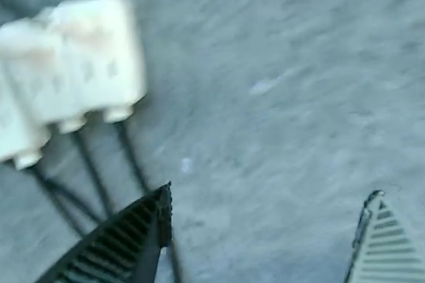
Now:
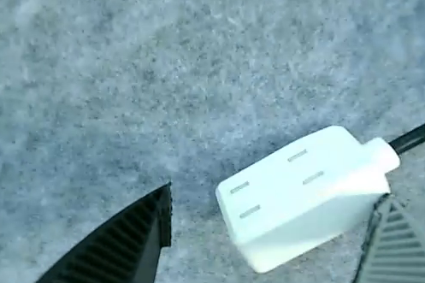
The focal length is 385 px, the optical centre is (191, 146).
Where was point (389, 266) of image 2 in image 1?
on the gripper
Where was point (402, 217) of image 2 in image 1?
on the gripper
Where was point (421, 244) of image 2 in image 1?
on the gripper
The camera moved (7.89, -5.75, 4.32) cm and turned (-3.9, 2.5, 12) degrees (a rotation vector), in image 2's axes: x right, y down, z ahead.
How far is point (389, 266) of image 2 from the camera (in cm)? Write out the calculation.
In image 1: it moves with the camera, so can't triangulate
Estimated depth ≈ 9.0 cm
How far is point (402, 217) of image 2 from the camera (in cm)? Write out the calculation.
In image 1: it moves with the camera, so can't triangulate
Estimated depth ≈ 10.6 cm
